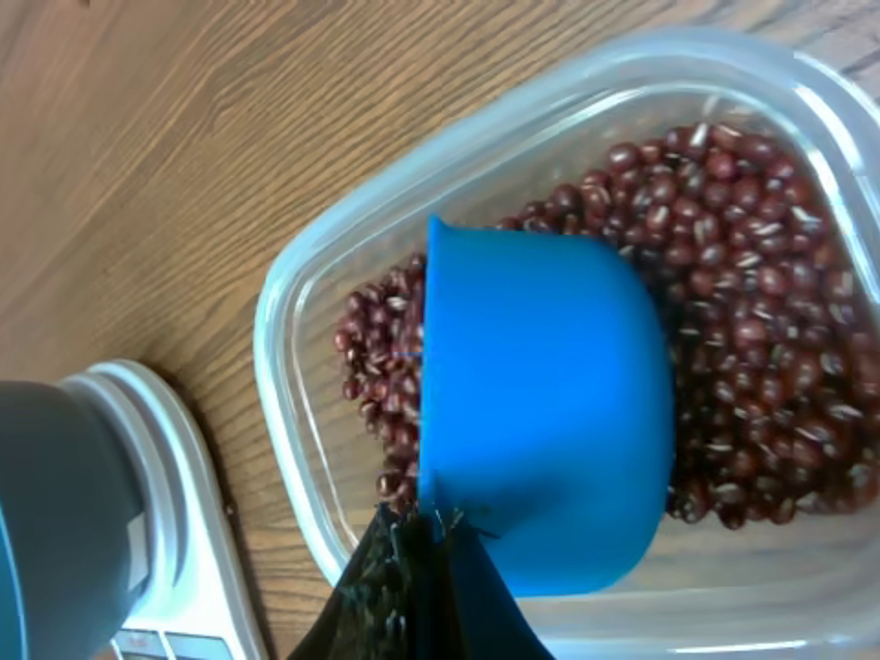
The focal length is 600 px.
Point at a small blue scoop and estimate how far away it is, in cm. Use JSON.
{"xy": [545, 378], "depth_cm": 10.8}
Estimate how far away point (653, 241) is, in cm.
14.0
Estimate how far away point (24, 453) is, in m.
0.26
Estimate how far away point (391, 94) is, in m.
0.23
